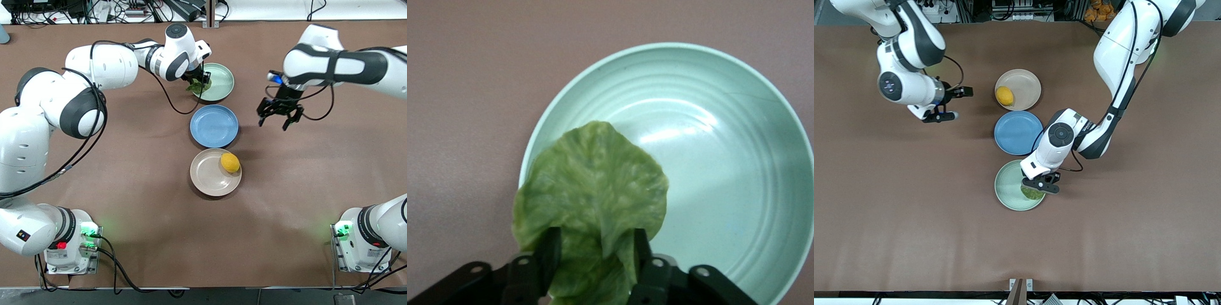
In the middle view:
Looking through the camera, the lettuce at (x=592, y=184) is about fifteen centimetres away.
From where the picture was taken, the pale mint plate at (x=738, y=159) is about eighteen centimetres away.
Straight-line distance, the pale mint plate at (x=738, y=159) to the lettuce at (x=592, y=184): eleven centimetres.
